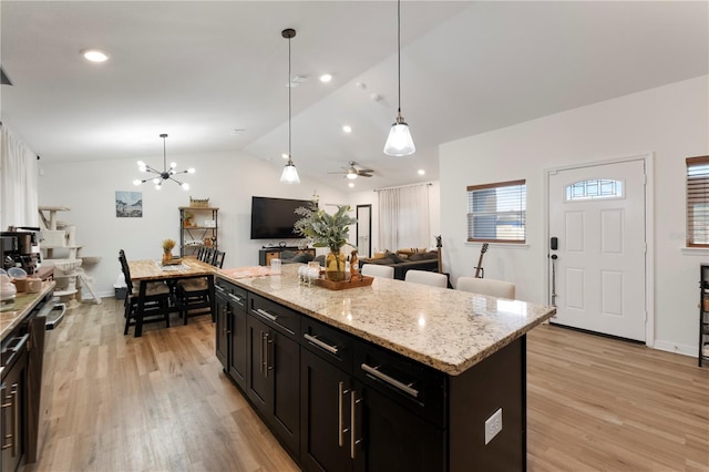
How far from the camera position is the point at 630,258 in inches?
137

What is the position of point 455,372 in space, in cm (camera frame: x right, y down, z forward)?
(30, 40, 93)

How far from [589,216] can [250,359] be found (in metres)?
3.98

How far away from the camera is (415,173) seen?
7129mm

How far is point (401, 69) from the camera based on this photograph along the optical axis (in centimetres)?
380

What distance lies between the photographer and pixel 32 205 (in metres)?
4.73

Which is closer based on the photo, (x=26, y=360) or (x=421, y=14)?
(x=26, y=360)

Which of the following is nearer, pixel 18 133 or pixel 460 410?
pixel 460 410

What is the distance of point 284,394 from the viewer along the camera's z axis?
183cm

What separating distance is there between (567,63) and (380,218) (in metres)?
5.75

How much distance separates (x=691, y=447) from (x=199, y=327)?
468 centimetres

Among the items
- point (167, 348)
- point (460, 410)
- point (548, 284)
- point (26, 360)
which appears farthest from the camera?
point (548, 284)

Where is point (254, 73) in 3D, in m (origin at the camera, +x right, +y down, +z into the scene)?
(-1.03, -1.66, 3.28)

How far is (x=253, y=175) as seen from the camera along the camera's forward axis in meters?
8.05

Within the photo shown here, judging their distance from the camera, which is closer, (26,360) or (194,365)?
(26,360)

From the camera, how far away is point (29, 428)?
1641 mm

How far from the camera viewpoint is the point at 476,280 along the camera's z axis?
88.7 inches

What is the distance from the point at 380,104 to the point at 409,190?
345cm

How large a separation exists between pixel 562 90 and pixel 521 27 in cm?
106

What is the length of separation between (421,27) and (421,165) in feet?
12.0

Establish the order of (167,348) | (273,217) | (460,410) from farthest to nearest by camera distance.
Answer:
(273,217) → (167,348) → (460,410)

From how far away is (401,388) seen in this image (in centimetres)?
109

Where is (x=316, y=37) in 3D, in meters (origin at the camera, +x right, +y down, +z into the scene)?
(-0.34, -1.77, 2.85)
